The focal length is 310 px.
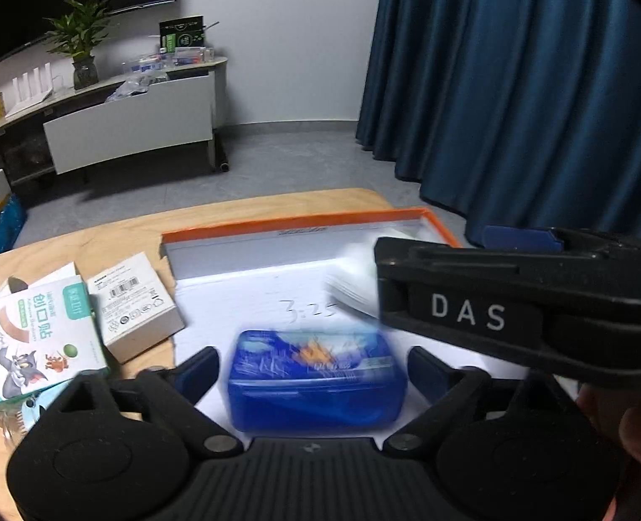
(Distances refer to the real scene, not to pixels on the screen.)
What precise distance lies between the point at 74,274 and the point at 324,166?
3.969 feet

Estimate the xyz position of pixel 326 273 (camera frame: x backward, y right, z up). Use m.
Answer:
(-0.263, 0.005, -0.011)

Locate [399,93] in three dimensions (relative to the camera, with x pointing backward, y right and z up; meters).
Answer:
(-1.180, 0.343, 0.722)

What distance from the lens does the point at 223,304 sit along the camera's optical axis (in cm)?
23.1

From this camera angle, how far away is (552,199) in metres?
0.654

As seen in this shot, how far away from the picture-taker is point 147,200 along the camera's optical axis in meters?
1.013

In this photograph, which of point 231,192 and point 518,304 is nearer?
point 518,304

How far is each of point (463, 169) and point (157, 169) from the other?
4.041 feet

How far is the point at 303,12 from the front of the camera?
3.644 ft

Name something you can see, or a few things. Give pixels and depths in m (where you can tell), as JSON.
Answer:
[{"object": "blue toothpick box", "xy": [316, 382]}, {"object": "white barcode box", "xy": [135, 302], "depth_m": 0.193}, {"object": "orange-rimmed tray", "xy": [298, 221], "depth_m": 0.239}, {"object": "green cartoon plaster box", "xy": [35, 340]}, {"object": "wooden table", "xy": [106, 243], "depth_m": 0.275}, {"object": "adapter", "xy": [353, 278]}]

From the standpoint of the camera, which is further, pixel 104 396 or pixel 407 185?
pixel 407 185

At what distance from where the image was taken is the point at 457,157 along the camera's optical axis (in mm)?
1004

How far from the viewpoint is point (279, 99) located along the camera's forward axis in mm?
1412

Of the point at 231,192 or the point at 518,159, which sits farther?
the point at 231,192

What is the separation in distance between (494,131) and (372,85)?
67.9cm

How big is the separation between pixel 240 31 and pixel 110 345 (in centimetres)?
145.6

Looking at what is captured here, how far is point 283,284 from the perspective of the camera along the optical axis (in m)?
0.251

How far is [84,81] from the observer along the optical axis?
2.589ft
